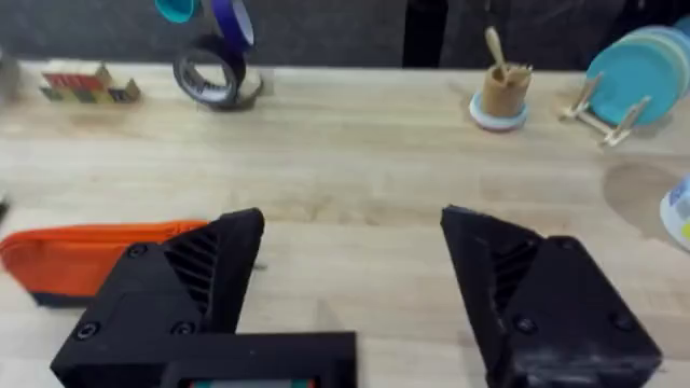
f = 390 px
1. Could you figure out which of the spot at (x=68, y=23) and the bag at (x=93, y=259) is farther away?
The spot at (x=68, y=23)
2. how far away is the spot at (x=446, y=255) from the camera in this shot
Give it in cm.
46.2 cm
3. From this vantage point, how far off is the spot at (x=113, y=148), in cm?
58.8 cm
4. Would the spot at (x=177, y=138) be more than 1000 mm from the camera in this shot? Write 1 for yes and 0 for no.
0
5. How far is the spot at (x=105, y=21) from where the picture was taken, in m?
2.234 m
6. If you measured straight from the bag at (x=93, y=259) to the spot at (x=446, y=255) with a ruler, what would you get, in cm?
37.6 cm
